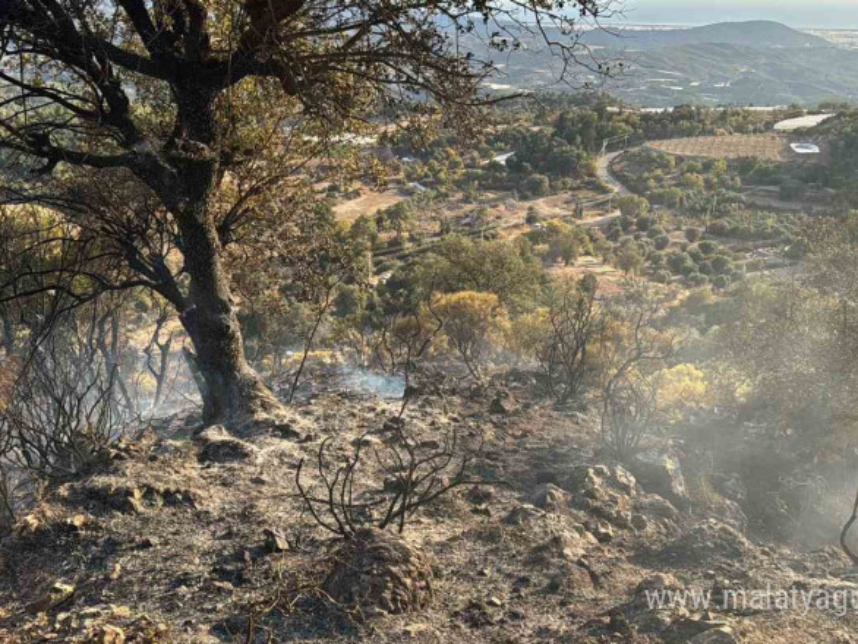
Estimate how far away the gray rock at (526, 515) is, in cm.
569.7
